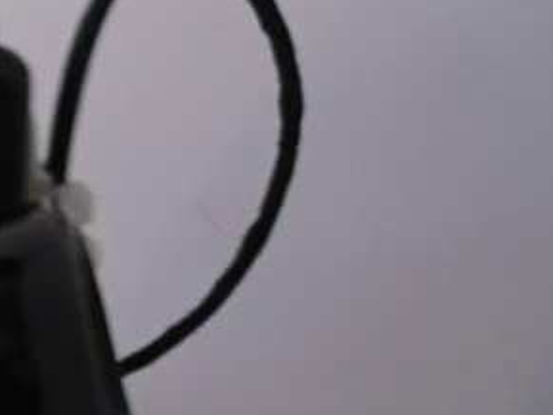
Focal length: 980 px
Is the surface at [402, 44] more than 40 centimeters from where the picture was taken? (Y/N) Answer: Y
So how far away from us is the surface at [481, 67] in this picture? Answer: 68 centimeters
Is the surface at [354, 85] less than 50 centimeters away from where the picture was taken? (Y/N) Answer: N
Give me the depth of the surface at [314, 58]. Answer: 66 centimeters
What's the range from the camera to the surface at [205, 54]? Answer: 65 centimeters
